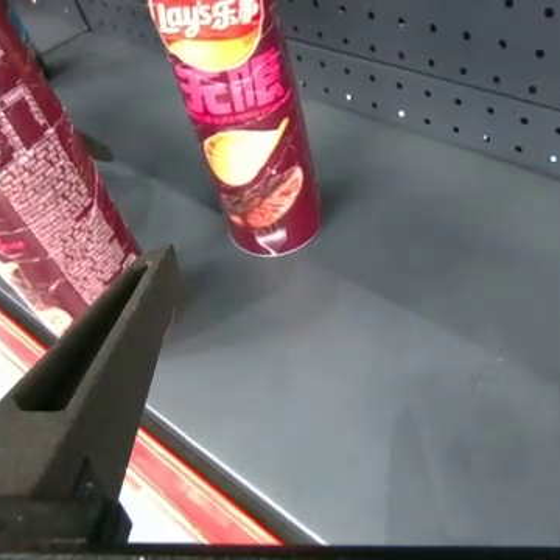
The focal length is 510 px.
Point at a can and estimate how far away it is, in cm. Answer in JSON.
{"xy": [221, 38], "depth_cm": 22.5}
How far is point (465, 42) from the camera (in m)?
0.367
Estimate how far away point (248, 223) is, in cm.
31.8
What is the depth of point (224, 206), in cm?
32.0
